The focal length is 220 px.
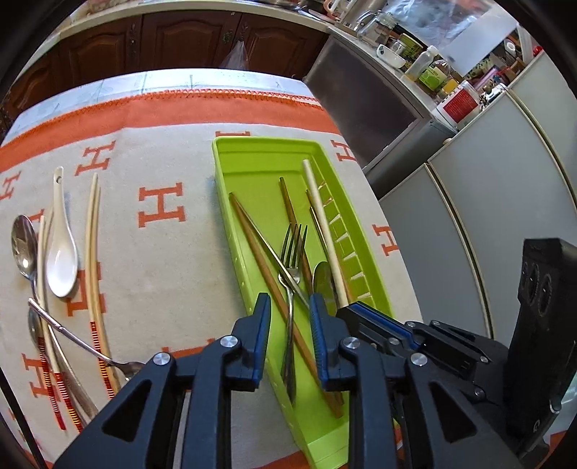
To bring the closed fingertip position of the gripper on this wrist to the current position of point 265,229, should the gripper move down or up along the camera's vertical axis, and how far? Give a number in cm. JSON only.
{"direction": "up", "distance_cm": 5.0}

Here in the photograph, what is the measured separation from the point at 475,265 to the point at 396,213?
0.920 ft

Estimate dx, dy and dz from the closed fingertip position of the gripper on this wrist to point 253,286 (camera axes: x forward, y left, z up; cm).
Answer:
(5.4, 2.9, -0.1)

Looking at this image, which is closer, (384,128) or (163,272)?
(163,272)

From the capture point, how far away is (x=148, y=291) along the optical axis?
0.151 metres

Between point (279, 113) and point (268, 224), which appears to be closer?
point (268, 224)

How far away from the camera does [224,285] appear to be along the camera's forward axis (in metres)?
0.178

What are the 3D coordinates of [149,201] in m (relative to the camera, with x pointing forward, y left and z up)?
(0.179, 0.130, 0.041)

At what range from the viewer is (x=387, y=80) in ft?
1.562

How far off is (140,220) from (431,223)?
0.608 metres

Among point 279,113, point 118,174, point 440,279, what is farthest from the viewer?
point 440,279

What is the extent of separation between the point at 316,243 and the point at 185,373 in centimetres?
18.0

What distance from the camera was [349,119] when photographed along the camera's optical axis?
653 millimetres

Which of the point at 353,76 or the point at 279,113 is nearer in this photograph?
the point at 279,113

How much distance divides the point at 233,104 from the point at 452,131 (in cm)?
56.7

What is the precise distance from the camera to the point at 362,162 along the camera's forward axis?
0.652m

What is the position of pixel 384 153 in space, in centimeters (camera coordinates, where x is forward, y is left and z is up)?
(56.5, -28.3, 26.8)

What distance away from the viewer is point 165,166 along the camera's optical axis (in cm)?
19.8

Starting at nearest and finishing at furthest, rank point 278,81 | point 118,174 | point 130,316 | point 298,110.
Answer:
point 130,316 → point 118,174 → point 298,110 → point 278,81

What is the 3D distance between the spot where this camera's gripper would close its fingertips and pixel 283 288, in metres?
0.065

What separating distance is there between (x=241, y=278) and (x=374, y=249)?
0.561 feet

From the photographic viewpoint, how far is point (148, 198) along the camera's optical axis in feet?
0.588

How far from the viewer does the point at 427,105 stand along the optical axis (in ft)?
1.458

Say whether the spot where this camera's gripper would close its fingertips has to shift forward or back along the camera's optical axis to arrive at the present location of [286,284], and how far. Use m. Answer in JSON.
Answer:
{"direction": "forward", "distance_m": 0.065}

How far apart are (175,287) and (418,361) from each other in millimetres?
171

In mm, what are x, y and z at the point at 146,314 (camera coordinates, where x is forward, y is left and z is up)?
(144, 112, -55)

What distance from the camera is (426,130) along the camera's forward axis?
440mm
